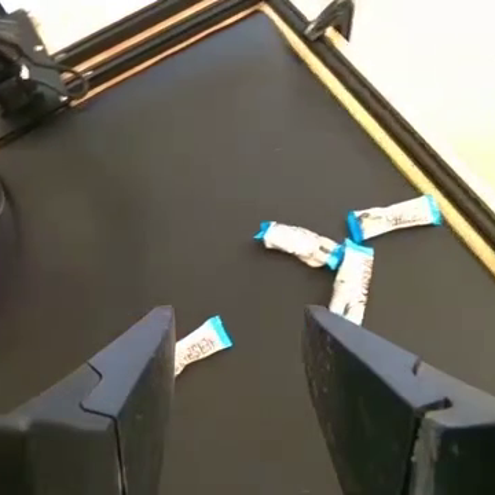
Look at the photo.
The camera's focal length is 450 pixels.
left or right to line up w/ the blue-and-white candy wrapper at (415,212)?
right

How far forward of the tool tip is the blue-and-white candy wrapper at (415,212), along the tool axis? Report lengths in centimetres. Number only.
34.8

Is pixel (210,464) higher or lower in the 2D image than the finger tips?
lower

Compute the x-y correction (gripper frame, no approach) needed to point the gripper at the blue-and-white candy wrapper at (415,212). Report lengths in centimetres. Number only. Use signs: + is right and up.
(20.9, -7.2)

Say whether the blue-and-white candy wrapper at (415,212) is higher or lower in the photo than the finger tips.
higher

